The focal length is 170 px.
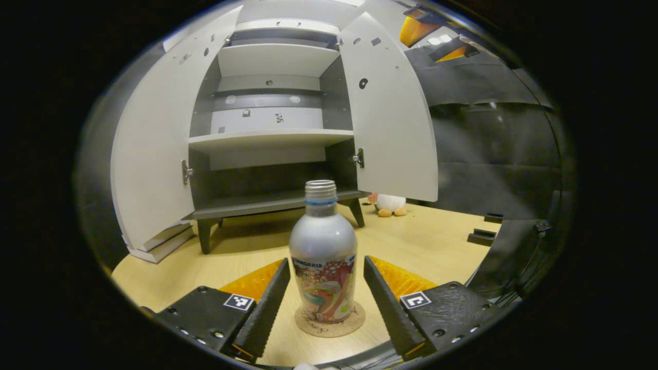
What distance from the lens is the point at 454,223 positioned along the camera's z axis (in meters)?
0.41

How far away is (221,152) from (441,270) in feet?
2.38

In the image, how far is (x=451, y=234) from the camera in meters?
0.34

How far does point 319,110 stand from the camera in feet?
2.21

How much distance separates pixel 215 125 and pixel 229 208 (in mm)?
422

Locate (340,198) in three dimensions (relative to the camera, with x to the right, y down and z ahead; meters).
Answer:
(0.031, 0.032, 0.428)

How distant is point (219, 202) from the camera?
0.42 metres

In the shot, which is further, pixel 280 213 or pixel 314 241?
pixel 280 213

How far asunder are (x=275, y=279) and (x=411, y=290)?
0.10m

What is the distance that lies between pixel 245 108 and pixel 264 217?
20.62 inches

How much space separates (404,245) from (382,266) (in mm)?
276

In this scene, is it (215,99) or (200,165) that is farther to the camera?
(215,99)

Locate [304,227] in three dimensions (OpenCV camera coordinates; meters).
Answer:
(-0.018, 0.035, 0.121)

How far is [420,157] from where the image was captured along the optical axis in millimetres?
254

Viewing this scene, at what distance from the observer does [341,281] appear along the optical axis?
0.379 feet

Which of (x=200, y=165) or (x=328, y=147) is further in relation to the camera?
(x=328, y=147)

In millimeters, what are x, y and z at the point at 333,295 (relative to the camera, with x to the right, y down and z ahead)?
(5, 109, 116)

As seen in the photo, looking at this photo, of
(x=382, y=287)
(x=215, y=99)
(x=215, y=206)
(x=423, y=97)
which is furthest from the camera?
(x=215, y=99)

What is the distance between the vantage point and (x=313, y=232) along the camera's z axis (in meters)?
0.12

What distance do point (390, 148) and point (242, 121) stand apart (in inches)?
21.91

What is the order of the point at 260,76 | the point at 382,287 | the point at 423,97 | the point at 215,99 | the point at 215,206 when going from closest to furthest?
1. the point at 382,287
2. the point at 423,97
3. the point at 215,206
4. the point at 215,99
5. the point at 260,76

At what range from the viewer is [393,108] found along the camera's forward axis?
0.29 meters

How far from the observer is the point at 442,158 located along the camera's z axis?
2.940 ft
